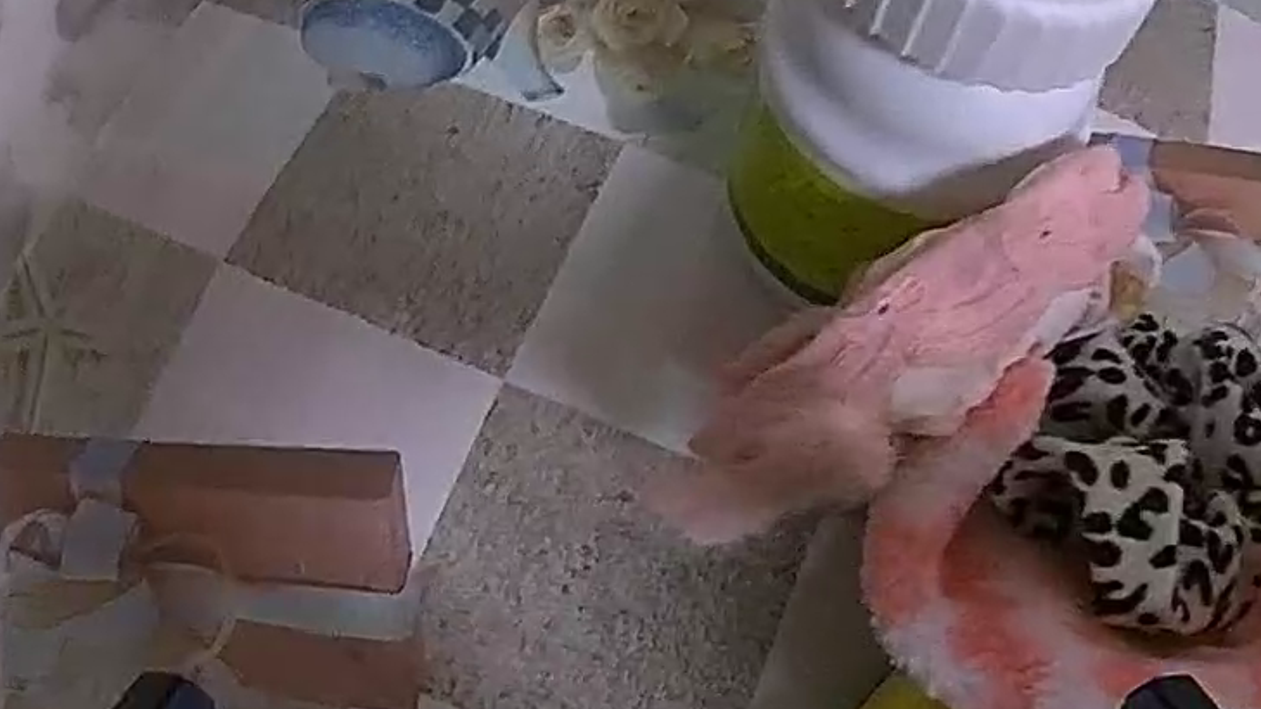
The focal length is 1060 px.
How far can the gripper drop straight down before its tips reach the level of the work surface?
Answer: 60 millimetres
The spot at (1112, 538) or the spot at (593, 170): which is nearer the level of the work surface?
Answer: the spot at (593, 170)
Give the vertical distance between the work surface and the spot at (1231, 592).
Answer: 54 millimetres
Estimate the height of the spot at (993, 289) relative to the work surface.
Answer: 69 millimetres
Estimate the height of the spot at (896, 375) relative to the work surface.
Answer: 62 millimetres
